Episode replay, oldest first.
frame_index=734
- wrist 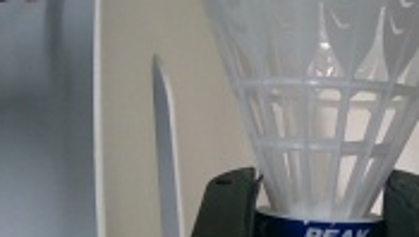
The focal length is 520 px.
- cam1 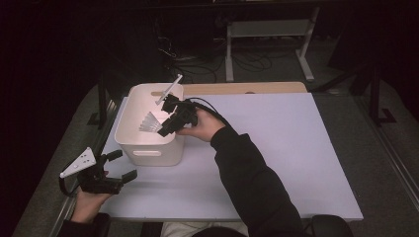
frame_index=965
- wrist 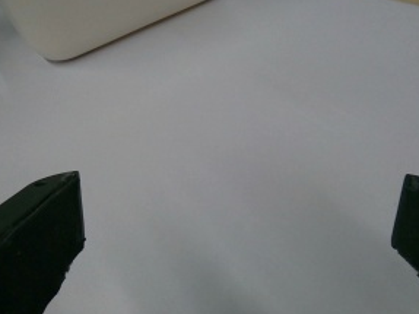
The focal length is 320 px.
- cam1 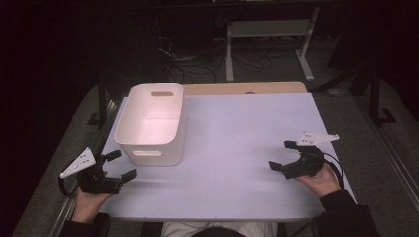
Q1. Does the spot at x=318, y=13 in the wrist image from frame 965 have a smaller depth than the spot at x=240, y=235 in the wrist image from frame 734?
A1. No

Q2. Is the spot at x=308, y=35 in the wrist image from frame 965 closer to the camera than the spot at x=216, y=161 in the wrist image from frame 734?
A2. No

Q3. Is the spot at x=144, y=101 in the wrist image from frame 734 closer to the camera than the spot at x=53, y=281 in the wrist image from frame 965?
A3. No

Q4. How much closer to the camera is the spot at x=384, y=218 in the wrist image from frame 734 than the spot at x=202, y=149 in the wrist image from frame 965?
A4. 14 cm

